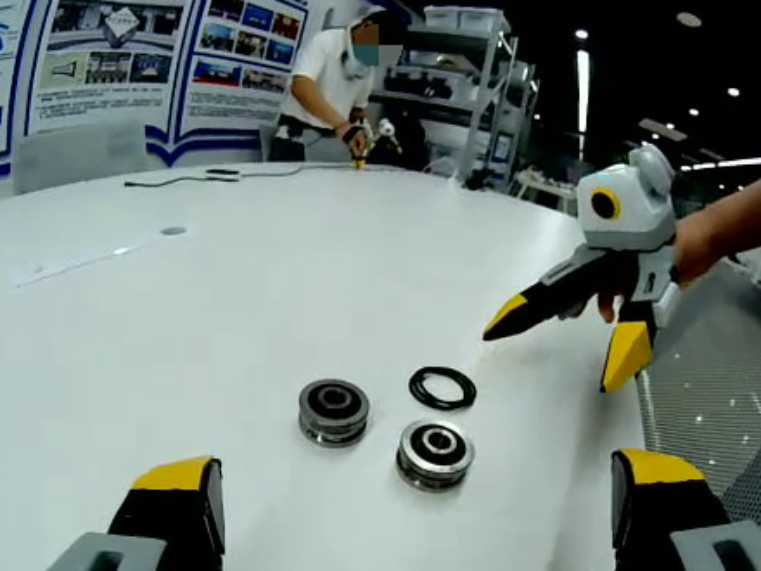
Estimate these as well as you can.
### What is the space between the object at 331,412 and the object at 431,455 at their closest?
around 2 centimetres

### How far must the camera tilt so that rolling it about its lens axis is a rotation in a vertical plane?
around 24 deg

